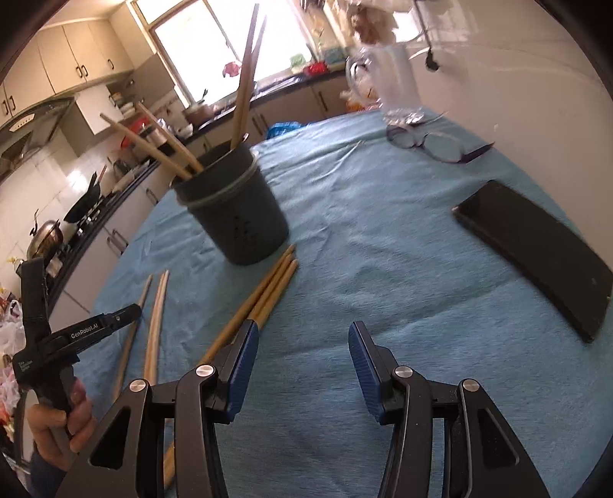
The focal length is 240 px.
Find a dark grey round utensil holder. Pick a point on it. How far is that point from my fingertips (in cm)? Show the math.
Where the fingertips would meet: pixel (304, 329), depth ≈ 12.9 cm
Dark grey round utensil holder: pixel (230, 199), depth ≈ 17.1 cm
Ahead = object depth − fingertip depth = 17.1 − 12.9 = 4.2 cm
Right of the fingertips ≈ -5.6 cm
Down from the fingertips ≈ -8.6 cm
Straight-line distance = √(ahead² + right² + down²) = √(4.2² + (-5.6)² + (-8.6)²) = 11.1 cm
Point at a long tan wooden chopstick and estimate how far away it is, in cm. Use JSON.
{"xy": [133, 329], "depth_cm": 22.4}
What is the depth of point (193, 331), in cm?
18.9
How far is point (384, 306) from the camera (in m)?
0.143
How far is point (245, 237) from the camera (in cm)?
19.7
